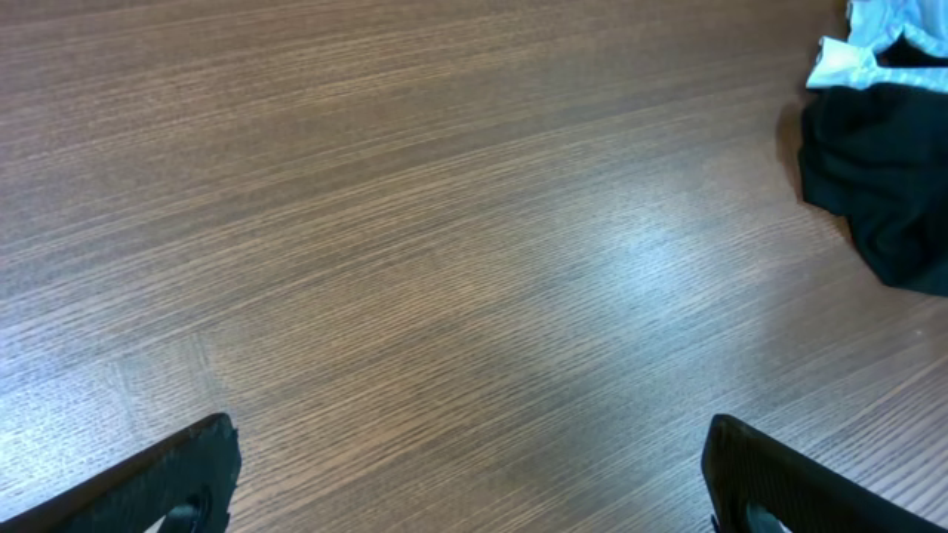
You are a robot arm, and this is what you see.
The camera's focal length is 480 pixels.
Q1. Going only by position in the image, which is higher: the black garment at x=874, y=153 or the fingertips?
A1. the black garment at x=874, y=153

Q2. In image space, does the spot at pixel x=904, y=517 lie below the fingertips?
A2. yes

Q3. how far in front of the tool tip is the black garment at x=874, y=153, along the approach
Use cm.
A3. 28.4

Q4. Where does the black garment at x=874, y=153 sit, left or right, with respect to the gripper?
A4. right

